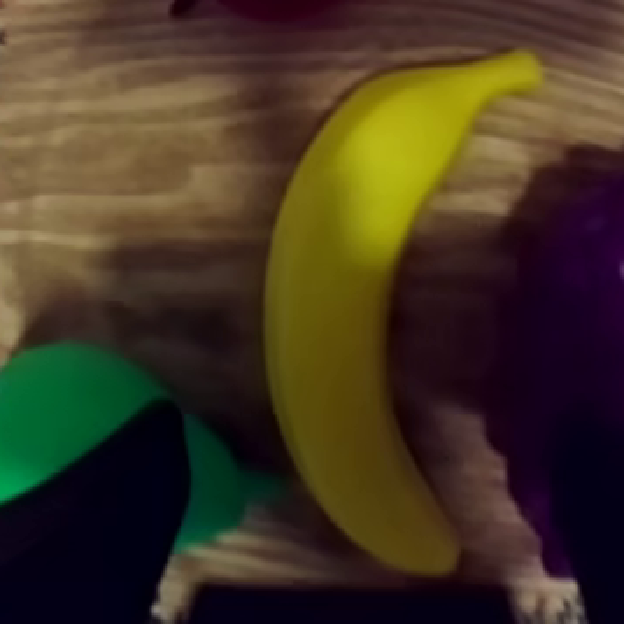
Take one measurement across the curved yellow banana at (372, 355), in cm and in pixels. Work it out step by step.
Actual span ≈ 12.2 cm
Edge pixels: (342, 529), (423, 66)
Span in pixels = √((423 − 342)² + (529 − 66)²) = 470 px
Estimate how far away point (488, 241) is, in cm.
18.8
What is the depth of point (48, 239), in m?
0.18
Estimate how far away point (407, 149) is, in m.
0.16
